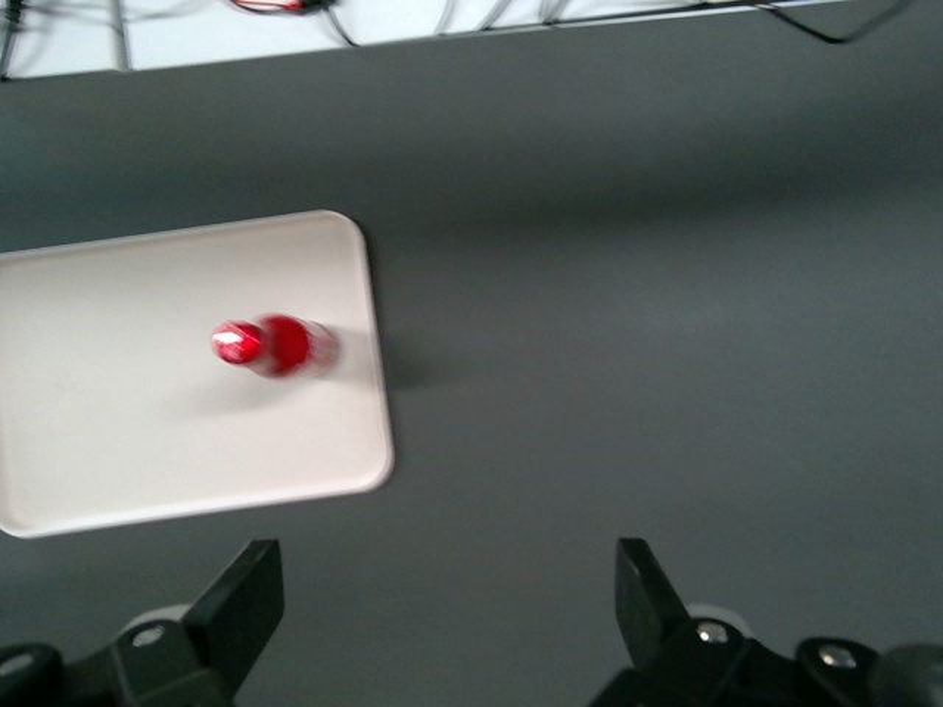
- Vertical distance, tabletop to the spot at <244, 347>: 7 in.
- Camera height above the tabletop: 21 in.
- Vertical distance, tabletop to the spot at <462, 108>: 0 in.
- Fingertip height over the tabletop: 15 in.
